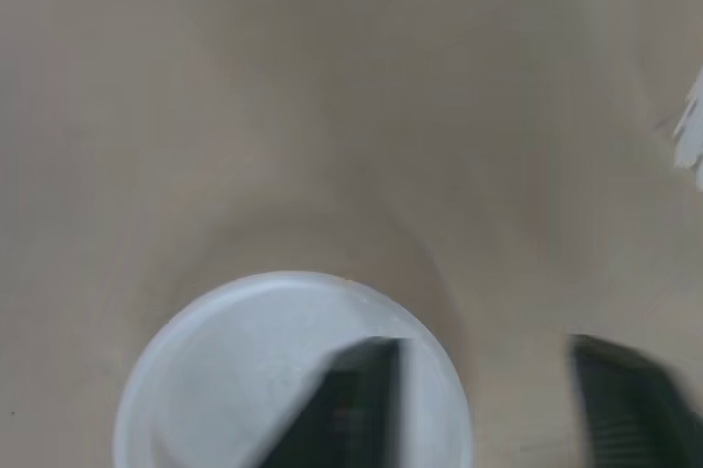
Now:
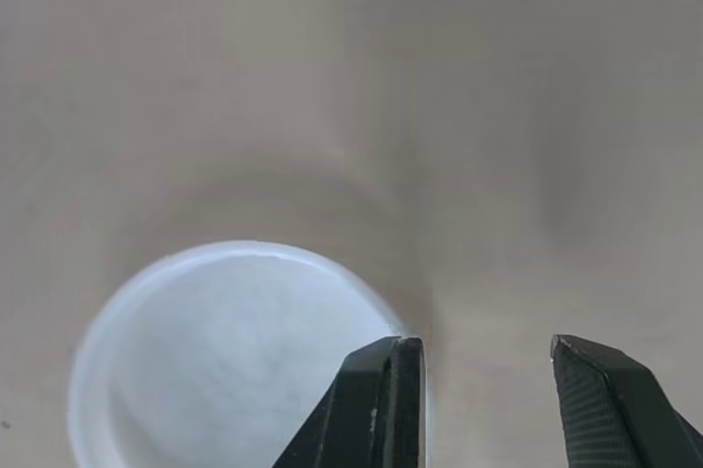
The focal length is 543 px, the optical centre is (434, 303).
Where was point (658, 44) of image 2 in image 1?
[536, 2]
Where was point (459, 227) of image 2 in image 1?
[378, 216]
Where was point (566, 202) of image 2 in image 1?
[480, 171]
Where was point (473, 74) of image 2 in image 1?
[361, 67]
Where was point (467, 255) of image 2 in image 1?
[392, 243]
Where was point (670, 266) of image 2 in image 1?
[599, 213]
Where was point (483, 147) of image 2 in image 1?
[386, 134]
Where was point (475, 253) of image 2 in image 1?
[400, 238]
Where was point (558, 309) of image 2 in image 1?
[495, 278]
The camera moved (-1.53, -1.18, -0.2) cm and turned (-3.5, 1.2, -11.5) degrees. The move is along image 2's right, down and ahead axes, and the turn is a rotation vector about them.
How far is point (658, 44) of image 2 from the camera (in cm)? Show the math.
Match in image 1: (536, 2)
Lens distortion: small
Corrected for the turn = (536, 2) rotated by (3.5, -1.2, 11.5) degrees = (591, -15)
Disparity in x = 591 - 658 = -67 px
Pixels from centre = 591 - 434 = 157 px
Depth = (focal length × move right - pixels from centre × move ahead) / disparity = (543 × (-1.53) - 157 × (-0.2)) / (-67) = (-830.79 - (-31.4)) / (-67) = -799.39 / (-67) = 11.9 cm
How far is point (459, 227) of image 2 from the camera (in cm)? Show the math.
Match in image 1: (378, 216)
Lens distortion: small
Corrected for the turn = (378, 216) rotated by (3.5, -1.2, 11.5) degrees = (388, 171)
Disparity in x = 388 - 459 = -71 px
Pixels from centre = 388 - 434 = -46 px
Depth = (focal length × move right - pixels from centre × move ahead) / disparity = (543 × (-1.53) - (-46) × (-0.2)) / (-71) = (-830.79 - 9.2) / (-71) = -839.99 / (-71) = 11.8 cm
